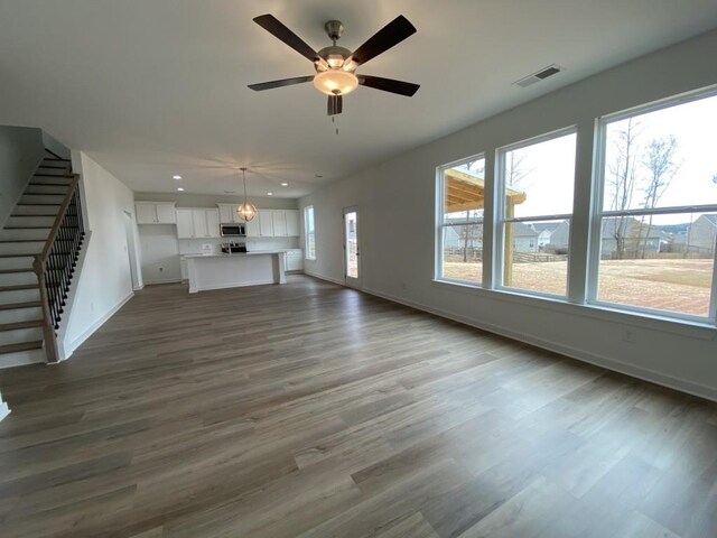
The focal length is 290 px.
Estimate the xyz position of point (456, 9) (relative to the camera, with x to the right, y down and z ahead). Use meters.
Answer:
(0.64, -1.69, 1.91)

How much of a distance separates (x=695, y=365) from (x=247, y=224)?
9763 mm

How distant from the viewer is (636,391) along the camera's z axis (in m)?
2.38

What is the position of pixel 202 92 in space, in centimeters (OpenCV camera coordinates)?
(-153, -173, 288)

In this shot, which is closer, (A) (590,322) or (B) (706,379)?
(B) (706,379)

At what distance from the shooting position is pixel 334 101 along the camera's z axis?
2334 mm

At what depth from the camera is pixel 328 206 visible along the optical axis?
8109 millimetres

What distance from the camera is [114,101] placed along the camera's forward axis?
9.85 ft

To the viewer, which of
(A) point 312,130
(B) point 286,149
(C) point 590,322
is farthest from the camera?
(B) point 286,149

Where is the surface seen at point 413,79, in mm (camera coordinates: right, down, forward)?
(519, -1778, 2750)

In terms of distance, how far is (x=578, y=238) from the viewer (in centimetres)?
298

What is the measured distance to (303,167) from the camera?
6008mm

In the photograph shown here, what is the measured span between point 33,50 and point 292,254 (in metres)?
8.23

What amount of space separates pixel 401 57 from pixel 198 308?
519 cm

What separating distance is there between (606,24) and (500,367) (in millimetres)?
2811

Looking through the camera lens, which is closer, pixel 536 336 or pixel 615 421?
pixel 615 421

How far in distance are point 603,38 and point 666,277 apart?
202cm

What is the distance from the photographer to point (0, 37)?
6.66 ft

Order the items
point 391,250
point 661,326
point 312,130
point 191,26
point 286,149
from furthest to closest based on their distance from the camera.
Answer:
point 391,250 → point 286,149 → point 312,130 → point 661,326 → point 191,26

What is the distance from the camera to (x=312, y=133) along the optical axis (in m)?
4.11

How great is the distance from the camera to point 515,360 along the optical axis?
9.82ft

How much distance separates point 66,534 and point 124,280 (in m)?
6.35

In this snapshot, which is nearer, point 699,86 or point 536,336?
point 699,86
